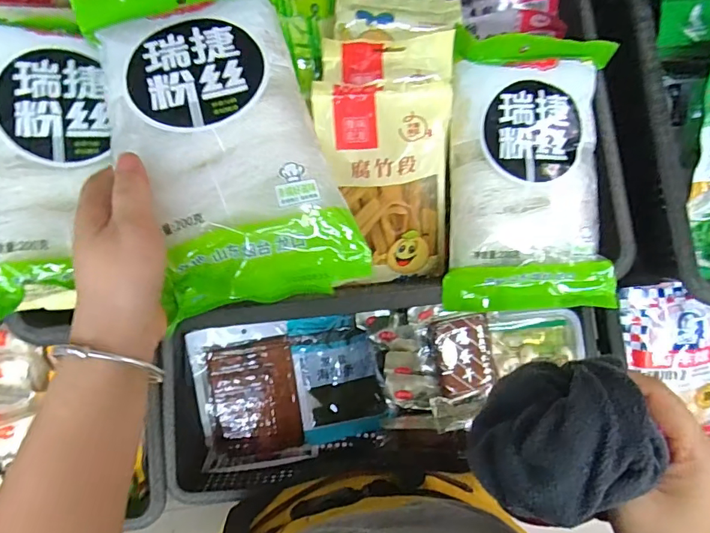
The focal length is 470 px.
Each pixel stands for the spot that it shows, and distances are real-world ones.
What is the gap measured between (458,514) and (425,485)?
0.346ft

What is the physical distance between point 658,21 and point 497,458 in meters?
0.455

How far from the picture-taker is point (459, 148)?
1.434ft

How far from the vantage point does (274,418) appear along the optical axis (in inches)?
27.21

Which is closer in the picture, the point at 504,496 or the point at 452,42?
the point at 504,496

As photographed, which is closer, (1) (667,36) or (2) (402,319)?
(1) (667,36)

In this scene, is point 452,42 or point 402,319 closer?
point 452,42

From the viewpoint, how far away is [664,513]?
0.247 m

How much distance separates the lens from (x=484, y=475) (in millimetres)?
291

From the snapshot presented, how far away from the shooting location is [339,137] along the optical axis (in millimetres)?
409

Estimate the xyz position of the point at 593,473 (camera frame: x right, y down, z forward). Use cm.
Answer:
(11.9, 10.3, 23.5)

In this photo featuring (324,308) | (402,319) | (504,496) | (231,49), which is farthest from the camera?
(402,319)

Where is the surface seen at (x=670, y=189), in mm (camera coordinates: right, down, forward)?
(302, -73, 450)

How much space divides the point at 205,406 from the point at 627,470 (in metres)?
0.576

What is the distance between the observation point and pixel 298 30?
457 mm

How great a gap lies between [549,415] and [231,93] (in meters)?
0.279

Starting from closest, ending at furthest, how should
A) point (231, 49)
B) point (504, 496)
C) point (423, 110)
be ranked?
point (504, 496)
point (231, 49)
point (423, 110)

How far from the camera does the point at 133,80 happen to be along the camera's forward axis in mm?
317

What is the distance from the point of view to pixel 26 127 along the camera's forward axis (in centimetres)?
35.3

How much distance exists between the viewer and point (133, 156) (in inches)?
11.60

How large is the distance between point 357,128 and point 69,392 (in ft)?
0.958

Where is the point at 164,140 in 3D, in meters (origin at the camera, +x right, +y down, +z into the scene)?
(-0.123, -0.082, 0.304)

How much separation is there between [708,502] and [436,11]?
430 mm
